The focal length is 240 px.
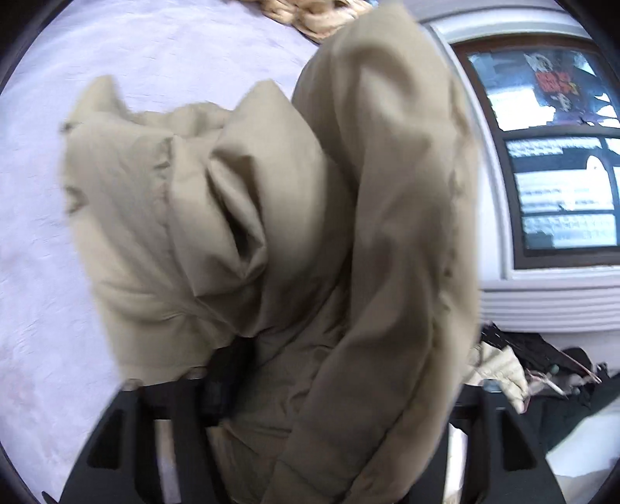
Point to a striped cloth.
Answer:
(310, 16)

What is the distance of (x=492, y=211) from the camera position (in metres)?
0.838

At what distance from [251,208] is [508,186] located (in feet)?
3.922

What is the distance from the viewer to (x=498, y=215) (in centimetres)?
82.1

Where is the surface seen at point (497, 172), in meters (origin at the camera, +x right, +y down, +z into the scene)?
(0.833, -0.415, 0.772)

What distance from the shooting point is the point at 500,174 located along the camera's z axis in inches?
30.20

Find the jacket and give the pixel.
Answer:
[271, 233]

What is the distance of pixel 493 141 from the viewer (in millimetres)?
748

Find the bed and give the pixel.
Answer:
(58, 272)

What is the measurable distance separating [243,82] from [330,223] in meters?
0.368

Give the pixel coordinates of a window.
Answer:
(562, 154)

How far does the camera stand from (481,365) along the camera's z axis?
616 millimetres

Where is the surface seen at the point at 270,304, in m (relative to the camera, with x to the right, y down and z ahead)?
(-0.015, 0.014, 0.082)

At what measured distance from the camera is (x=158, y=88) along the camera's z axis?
0.636 ft

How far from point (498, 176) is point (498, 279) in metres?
0.476

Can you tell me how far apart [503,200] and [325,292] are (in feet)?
3.737

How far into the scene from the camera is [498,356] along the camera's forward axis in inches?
24.85

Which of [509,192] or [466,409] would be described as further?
[509,192]

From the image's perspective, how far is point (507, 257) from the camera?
81.9 centimetres
